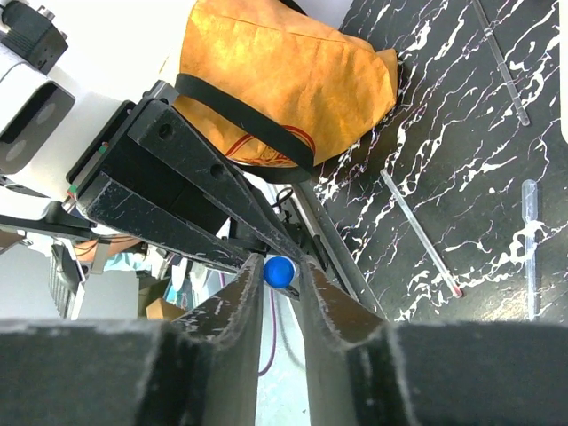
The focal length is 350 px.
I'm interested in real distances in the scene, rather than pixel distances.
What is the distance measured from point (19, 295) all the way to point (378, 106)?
2.536m

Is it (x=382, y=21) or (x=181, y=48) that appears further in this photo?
(x=382, y=21)

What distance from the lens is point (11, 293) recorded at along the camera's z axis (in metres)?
2.138

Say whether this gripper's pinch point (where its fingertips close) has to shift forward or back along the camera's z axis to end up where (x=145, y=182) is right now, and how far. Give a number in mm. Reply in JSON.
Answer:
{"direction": "forward", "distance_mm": 26}

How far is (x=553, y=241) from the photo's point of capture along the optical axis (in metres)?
0.299

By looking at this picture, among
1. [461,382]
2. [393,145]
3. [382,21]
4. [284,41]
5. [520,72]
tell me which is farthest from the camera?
[382,21]

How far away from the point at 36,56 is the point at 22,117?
22mm

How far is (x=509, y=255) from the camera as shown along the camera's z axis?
0.328 meters

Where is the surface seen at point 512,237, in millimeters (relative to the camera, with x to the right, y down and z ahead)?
(215, 20, 329)

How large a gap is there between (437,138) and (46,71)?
40.7 centimetres

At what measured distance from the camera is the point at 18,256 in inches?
87.47

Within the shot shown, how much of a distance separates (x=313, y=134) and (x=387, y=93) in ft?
0.383

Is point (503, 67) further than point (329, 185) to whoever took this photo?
No

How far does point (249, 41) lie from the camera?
452mm

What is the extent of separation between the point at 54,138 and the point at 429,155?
0.397 m

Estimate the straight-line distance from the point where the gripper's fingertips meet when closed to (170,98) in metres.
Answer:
0.102

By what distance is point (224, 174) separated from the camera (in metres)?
0.179

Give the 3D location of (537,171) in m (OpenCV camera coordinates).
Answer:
(0.233, -0.042, 0.321)

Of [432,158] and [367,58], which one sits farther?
[367,58]

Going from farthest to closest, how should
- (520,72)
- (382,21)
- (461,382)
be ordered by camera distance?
(382,21) → (520,72) → (461,382)

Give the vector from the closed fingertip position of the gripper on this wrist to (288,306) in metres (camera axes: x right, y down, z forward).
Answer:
(0.004, 0.143, 0.481)

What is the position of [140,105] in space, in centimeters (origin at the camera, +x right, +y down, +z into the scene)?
(-6.9, -5.2, 16.1)

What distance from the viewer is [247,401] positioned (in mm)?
99

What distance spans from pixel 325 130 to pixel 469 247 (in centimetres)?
25.7

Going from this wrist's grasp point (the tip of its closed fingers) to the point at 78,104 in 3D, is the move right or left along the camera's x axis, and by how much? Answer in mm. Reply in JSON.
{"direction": "left", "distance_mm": 90}

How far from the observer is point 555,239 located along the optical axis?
0.299m

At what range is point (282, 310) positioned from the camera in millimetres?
646
